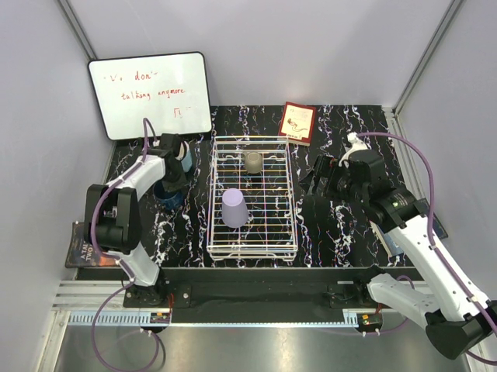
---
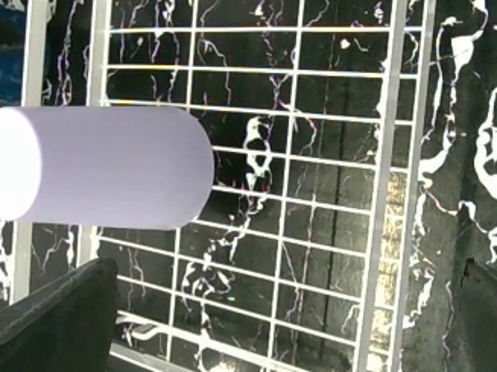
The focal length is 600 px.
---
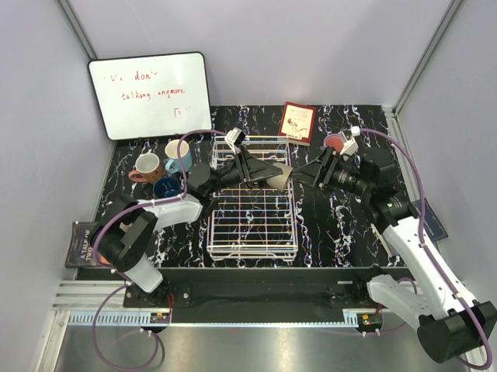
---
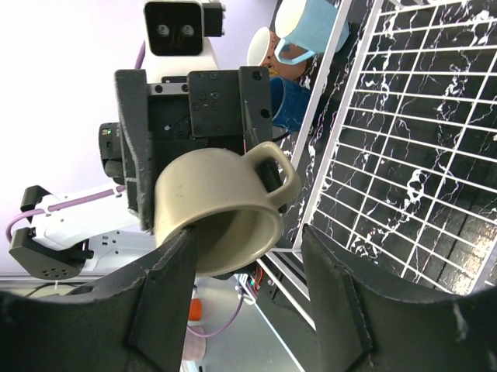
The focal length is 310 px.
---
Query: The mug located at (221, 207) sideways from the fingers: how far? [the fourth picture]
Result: Left by 1.1 centimetres
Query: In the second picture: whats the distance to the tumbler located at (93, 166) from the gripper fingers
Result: Approximately 20.8 centimetres
